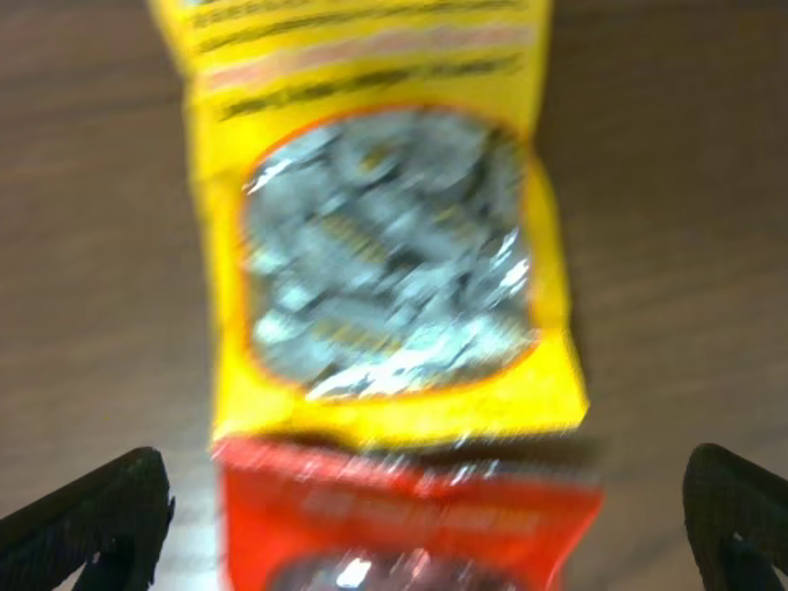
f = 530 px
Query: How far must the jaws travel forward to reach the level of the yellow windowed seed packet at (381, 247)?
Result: Estimated 6.0 cm.
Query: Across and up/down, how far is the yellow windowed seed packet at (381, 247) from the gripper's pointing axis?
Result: Move 1.0 cm to the left and 2.4 cm up.
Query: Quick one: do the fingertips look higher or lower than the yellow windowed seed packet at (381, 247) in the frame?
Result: In the frame, the fingertips appear lower than the yellow windowed seed packet at (381, 247).
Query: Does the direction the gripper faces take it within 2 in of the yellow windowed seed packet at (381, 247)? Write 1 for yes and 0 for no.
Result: 1
